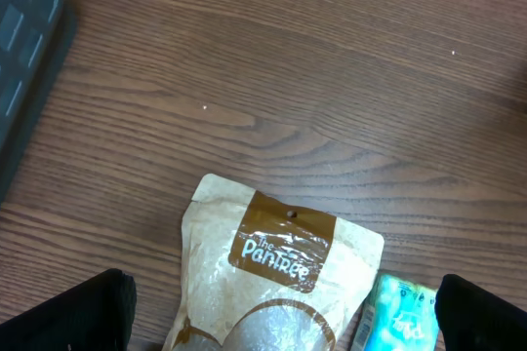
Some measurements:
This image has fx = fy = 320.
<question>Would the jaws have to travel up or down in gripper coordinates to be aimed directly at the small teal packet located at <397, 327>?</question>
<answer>In the gripper's frame, the vertical direction toward the small teal packet located at <397, 327> is down.</answer>
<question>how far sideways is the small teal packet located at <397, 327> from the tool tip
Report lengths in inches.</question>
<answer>3.3 in to the right, more or less.</answer>
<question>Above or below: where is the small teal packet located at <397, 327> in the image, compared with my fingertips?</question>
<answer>In the image, the small teal packet located at <397, 327> is below the fingertips.</answer>
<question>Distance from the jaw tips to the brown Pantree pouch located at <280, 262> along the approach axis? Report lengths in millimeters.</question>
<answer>Something like 108 mm.</answer>
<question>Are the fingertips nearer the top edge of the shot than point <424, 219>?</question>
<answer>No.</answer>
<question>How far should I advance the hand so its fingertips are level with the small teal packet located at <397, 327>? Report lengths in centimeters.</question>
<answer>About 8.7 cm.</answer>
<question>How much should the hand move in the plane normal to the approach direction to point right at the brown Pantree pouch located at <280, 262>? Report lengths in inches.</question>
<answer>Move 0.1 in to the left and 3.3 in down.</answer>
